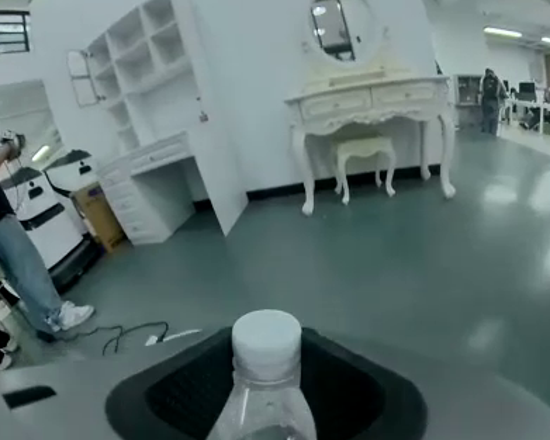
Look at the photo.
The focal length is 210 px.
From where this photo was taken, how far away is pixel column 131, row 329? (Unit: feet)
2.7
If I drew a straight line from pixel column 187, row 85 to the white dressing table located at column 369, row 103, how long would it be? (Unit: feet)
4.4
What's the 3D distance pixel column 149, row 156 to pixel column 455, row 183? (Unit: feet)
7.2
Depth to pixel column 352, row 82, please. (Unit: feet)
4.0
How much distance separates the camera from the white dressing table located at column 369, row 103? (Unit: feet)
3.5
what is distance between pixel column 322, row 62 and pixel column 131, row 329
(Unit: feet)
6.5
